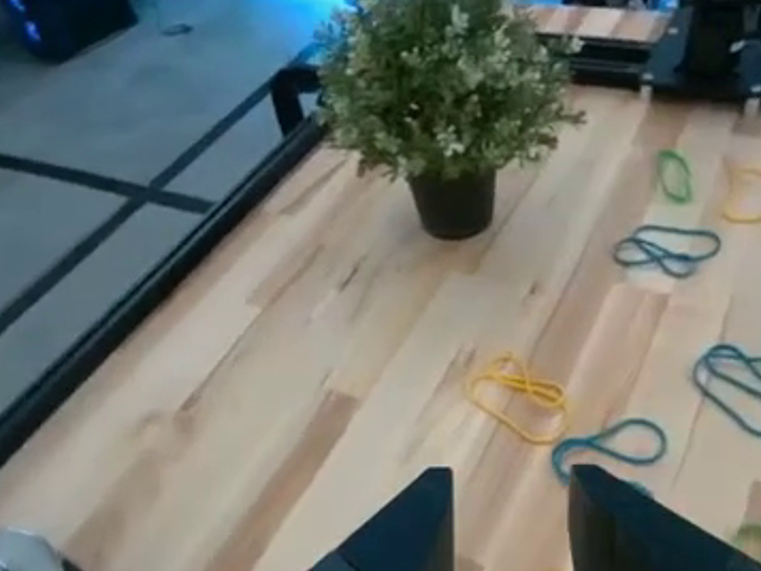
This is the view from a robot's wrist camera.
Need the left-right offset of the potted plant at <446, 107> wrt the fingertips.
left: 17 millimetres

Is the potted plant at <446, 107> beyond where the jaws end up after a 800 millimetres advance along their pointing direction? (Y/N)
N

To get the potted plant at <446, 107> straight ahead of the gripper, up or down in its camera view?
up

